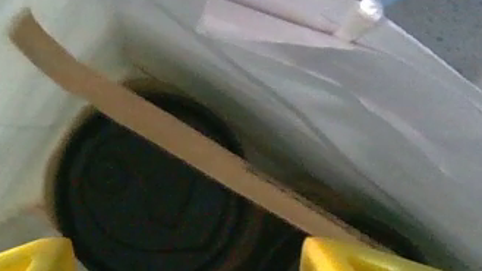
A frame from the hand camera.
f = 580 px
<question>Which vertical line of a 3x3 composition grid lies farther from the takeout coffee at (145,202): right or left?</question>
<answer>right</answer>
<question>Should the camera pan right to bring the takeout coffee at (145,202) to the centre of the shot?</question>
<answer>no</answer>
